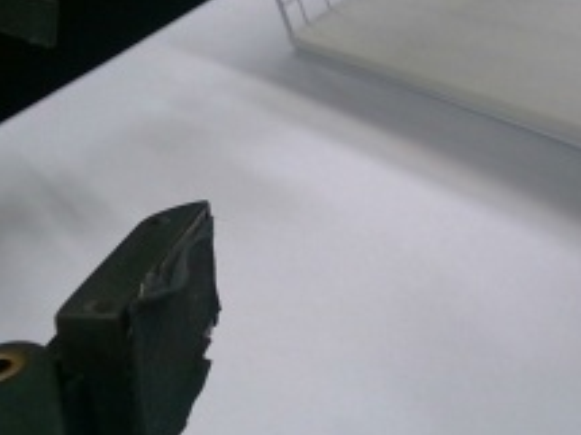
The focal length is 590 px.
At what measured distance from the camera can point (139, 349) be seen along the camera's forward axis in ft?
0.238

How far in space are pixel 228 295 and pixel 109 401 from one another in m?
0.224

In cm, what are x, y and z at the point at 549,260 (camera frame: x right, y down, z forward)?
(11.3, 1.9, 24.5)

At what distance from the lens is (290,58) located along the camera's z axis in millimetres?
444

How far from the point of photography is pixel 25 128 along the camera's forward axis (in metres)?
0.498

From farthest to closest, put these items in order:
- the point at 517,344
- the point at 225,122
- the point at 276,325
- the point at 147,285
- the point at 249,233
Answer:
the point at 225,122, the point at 249,233, the point at 276,325, the point at 517,344, the point at 147,285

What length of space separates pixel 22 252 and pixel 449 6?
324 millimetres

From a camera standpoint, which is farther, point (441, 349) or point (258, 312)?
point (258, 312)

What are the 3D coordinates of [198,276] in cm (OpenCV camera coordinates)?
(-1.4, 0.9, 9.2)

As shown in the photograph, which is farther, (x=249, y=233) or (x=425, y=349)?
(x=249, y=233)

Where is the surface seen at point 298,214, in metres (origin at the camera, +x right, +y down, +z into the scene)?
(0.005, -0.002, 0.320)

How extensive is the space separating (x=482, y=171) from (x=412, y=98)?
3.30 inches

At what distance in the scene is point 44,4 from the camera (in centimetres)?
29.9

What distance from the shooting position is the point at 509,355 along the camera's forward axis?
0.222 metres

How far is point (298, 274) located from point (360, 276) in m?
0.032

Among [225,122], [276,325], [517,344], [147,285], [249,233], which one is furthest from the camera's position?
[225,122]

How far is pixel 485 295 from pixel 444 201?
0.204 feet

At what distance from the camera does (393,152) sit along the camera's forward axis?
1.081ft

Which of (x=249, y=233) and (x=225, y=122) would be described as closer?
(x=249, y=233)

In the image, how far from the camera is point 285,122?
0.387m

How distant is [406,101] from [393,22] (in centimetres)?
8.4

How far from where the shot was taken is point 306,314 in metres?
0.271

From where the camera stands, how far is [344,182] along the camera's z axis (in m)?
0.327
